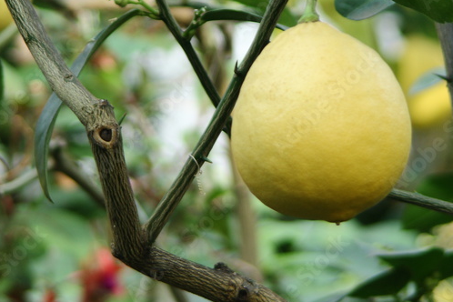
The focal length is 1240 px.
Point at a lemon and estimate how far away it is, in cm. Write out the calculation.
Pixel: (319, 125)
Endpoints: (310, 23), (328, 219)
Apparent size = sqrt((328 - 310)**2 + (219 - 23)**2) = 197 px
Physical size ~ 7.7 cm
Distance = focal length * physical size / apparent size = 1240 * 7.7 / 197 = 48.5 cm
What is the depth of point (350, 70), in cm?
48.2
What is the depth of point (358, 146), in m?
0.475
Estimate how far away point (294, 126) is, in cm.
47.2
